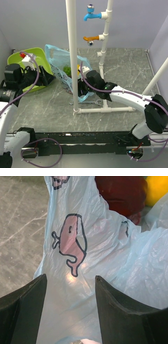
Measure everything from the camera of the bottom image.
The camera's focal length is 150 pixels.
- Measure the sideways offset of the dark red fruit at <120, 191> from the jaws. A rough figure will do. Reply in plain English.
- The sideways correction needed to align the end effector with the dark red fruit at <120, 191> is 6 centimetres right.
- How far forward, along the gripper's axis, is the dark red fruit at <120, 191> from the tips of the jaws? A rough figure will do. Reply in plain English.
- In the gripper's forward direction, the gap from the tips to the dark red fruit at <120, 191> measures 11 centimetres.
